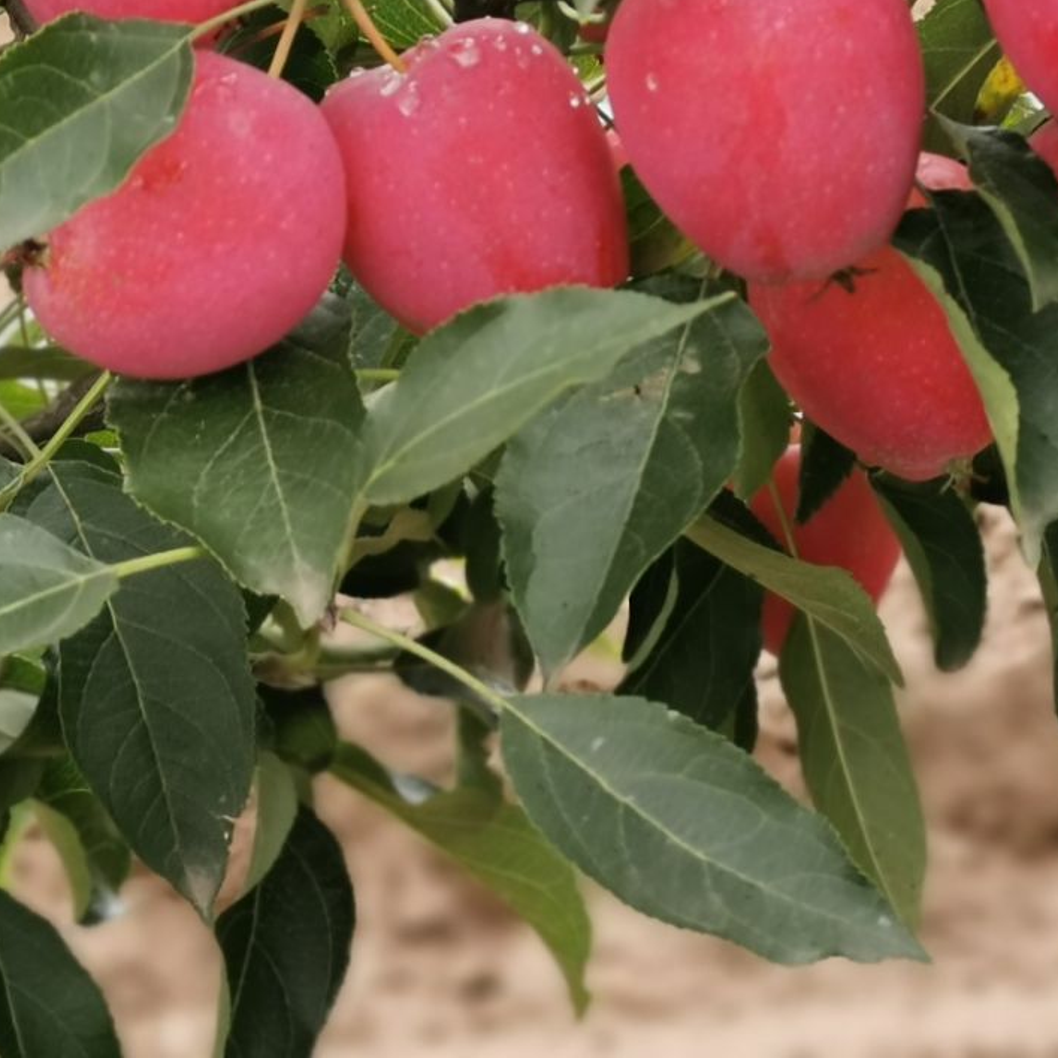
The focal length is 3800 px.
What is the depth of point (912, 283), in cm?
59.9
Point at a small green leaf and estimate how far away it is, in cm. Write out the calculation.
Position in the image: (692, 830)
Edges: (505, 716), (919, 954)
Span in pixels = √((919 − 505)² + (954 − 716)²) = 478 px
Physical span ≈ 6.9 cm
Distance from the camera = focal length × physical span ÷ span in pixels = 3800 × 6.9 ÷ 478 = 54.9 cm
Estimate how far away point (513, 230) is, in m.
0.577
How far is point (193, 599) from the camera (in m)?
0.621
